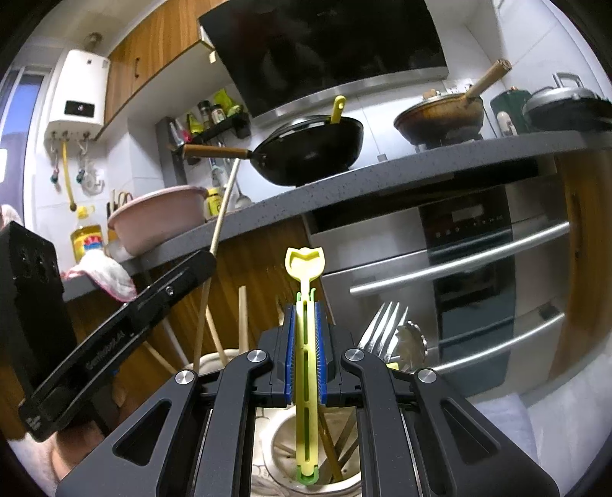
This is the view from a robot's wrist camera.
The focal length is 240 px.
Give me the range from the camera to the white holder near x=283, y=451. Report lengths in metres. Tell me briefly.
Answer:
Roughly 0.119 metres.
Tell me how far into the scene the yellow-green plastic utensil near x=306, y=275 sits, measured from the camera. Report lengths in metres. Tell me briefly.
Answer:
Somewhere near 0.143 metres.
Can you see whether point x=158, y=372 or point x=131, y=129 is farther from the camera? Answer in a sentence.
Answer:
Point x=131, y=129, it's more distant.
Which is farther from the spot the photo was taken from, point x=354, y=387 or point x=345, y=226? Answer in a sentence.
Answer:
Point x=345, y=226 is the farther one.
